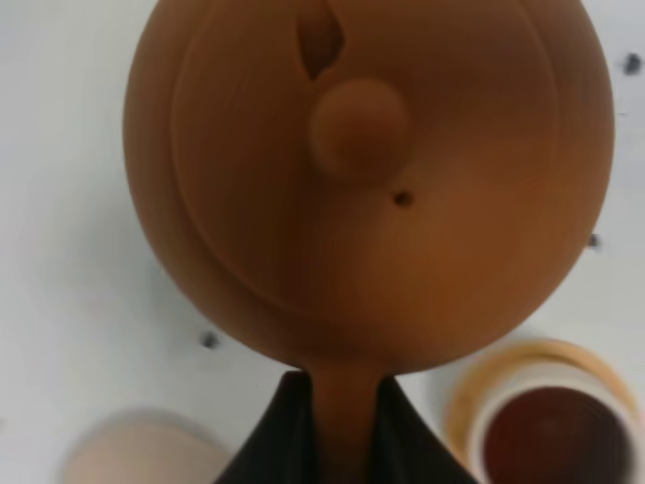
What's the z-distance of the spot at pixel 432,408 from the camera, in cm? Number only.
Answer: 25.3
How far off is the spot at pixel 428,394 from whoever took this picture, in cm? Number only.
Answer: 25.4
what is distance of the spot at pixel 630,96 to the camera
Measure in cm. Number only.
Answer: 23.9
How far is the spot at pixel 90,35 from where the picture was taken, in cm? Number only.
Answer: 31.8
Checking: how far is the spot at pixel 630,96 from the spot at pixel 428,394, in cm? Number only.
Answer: 14.2
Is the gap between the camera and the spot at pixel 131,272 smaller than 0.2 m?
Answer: No
